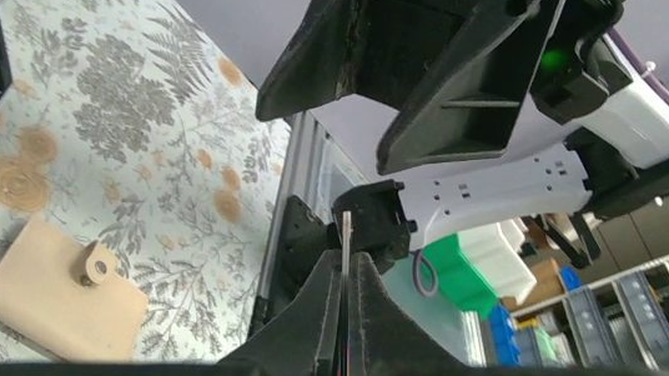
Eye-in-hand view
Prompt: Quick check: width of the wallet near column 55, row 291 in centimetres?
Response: 10

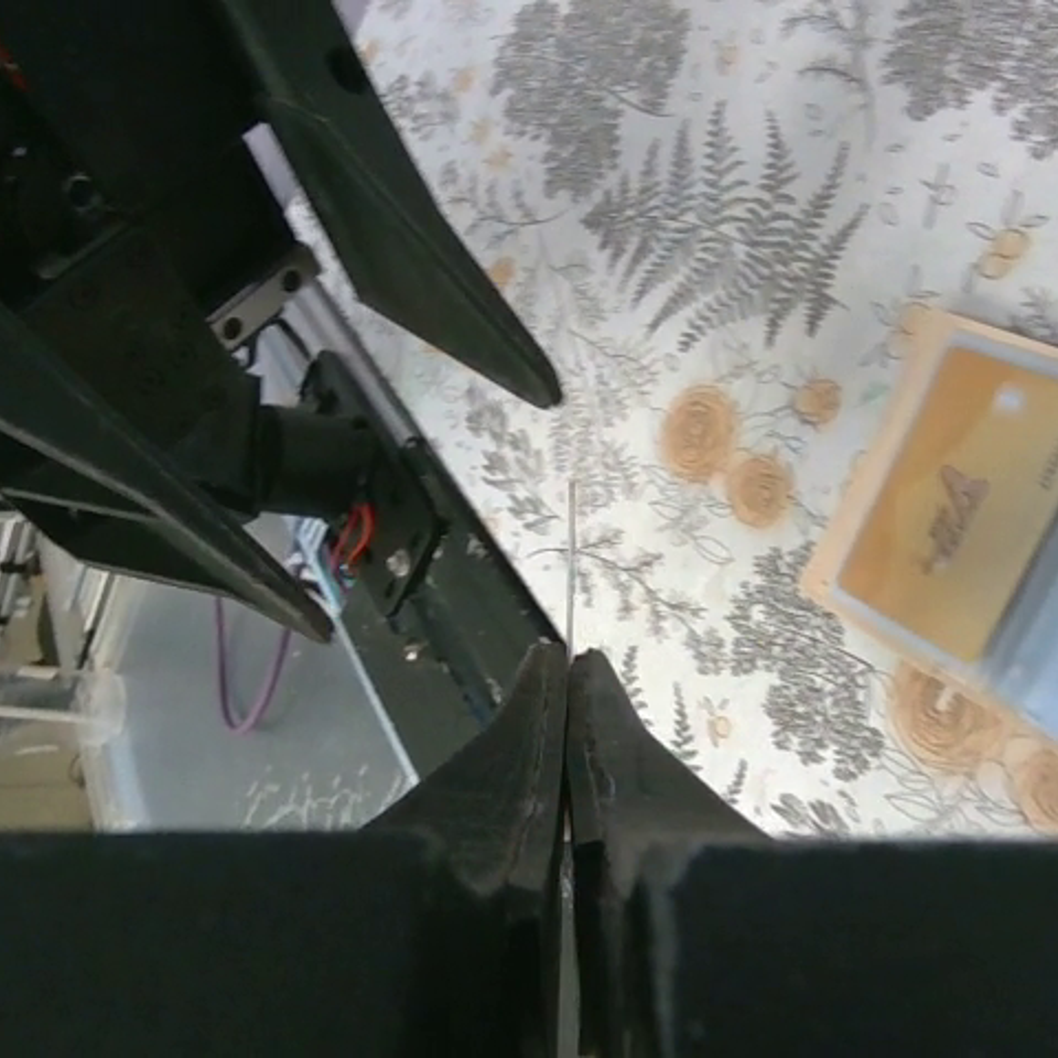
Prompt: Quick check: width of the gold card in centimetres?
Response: 5

